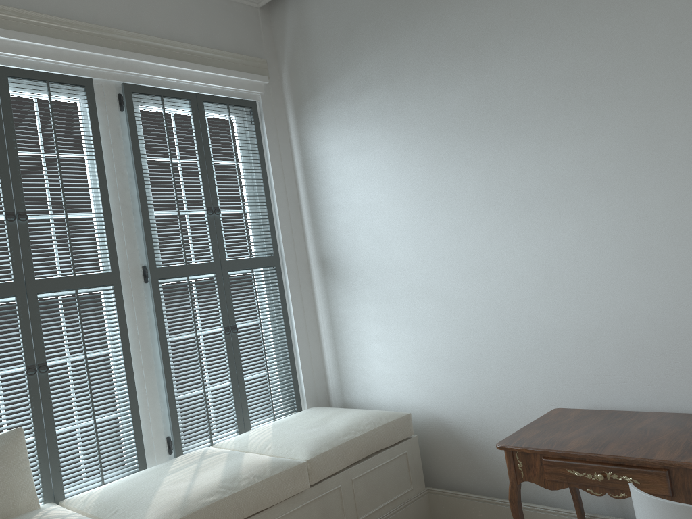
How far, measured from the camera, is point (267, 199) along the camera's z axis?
12.0 ft

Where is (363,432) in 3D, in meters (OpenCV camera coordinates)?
(0.08, 0.85, 2.94)

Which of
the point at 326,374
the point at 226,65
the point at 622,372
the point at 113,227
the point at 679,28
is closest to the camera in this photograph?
the point at 679,28

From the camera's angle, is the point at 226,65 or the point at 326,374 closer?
the point at 226,65

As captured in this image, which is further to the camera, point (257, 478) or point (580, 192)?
point (580, 192)

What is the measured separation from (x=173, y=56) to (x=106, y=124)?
0.59 m

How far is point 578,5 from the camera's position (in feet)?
8.39

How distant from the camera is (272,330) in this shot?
11.7ft

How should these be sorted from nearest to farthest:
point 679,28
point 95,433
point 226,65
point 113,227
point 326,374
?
point 679,28
point 95,433
point 113,227
point 226,65
point 326,374

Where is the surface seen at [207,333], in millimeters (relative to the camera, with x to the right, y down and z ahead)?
(-746, 400, 3237)

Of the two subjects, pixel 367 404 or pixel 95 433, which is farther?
pixel 367 404

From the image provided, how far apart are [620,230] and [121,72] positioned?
253cm

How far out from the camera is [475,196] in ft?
9.75

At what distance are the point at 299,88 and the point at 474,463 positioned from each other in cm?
244

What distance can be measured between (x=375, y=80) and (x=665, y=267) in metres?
1.79

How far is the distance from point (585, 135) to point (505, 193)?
445mm

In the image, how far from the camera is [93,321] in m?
2.81

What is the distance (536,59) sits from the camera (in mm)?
2701

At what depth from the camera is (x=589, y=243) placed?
8.54ft

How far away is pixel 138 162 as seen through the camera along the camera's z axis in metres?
3.07

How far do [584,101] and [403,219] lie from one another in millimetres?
1108

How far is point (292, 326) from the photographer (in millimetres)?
3732

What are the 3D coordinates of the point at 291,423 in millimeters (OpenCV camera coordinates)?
(-293, 884, 3232)
